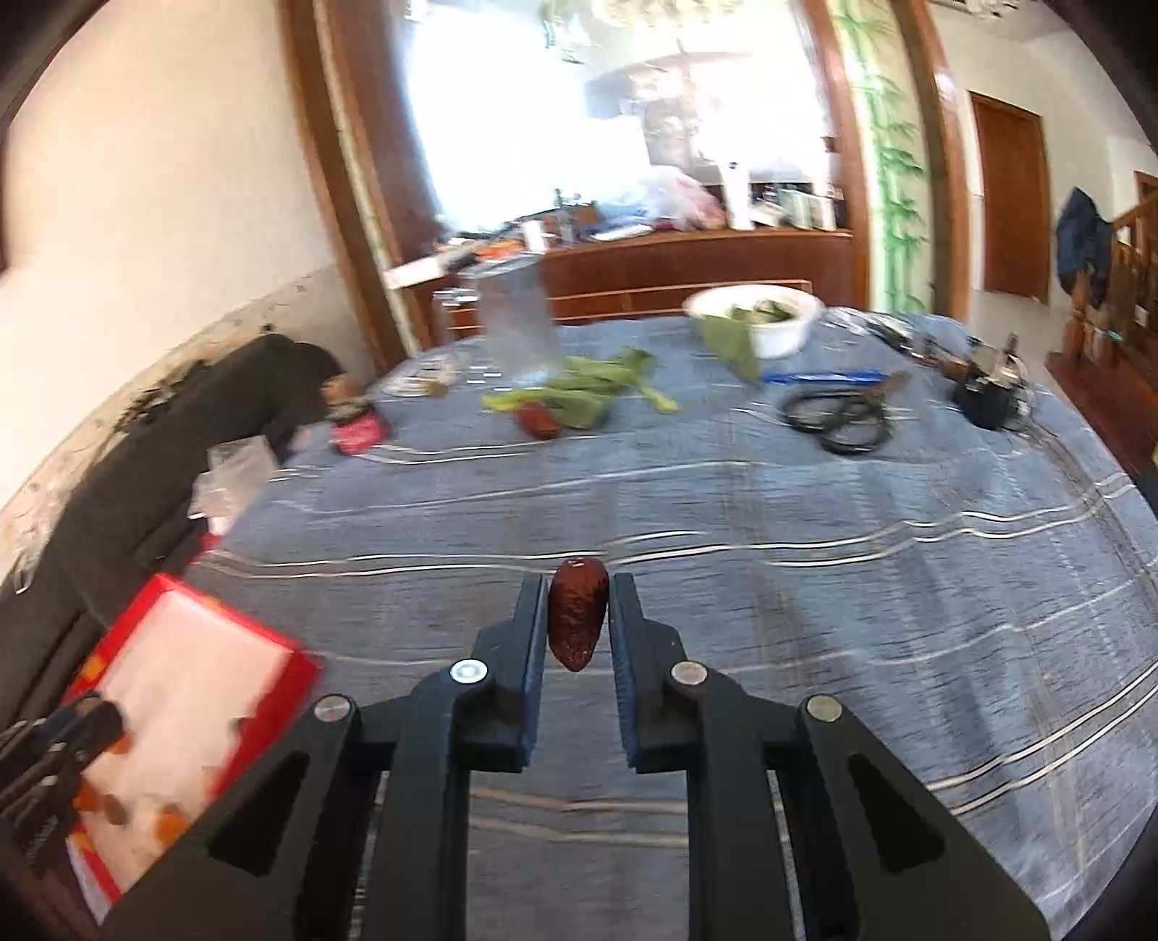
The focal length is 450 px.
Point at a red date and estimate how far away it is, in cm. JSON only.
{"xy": [575, 622], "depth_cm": 10.8}
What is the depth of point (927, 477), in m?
0.232
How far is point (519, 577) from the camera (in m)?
0.253
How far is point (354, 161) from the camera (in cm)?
102.3
